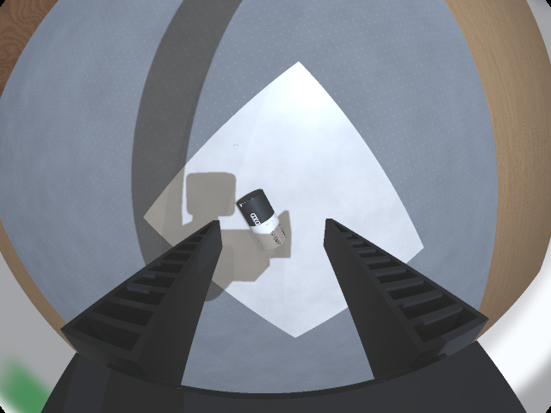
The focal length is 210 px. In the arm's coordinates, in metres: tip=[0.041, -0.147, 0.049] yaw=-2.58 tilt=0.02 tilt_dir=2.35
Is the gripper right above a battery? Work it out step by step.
Battery: pixel (262, 219)
Going straight down, the gripper lands at: (271, 195)
Gap right in the picture ≈ -0.007 m
Gap up in the picture ≈ -0.013 m
Picture right, in the arm's axes = (cos(yaw), sin(yaw)) = (cos(-2.58), sin(-2.58)) = (-0.846, -0.533)
Picture up, in the arm's axes = (-sin(yaw), cos(yaw)) = (0.533, -0.846)
Move = gap right · picture right + gap up · picture up = -0.007 · (-0.846, -0.533) + (-0.013) · (0.533, -0.846) = (-0.001, 0.015) m
Target = tip + move = (0.041, -0.147) + (-0.001, 0.015) = (0.040, -0.132) m
Distance to move = √((-0.001)² + 0.015²) = 0.015 m
Lined up (within 0.02 m)? 0.015 < 0.02, so yes
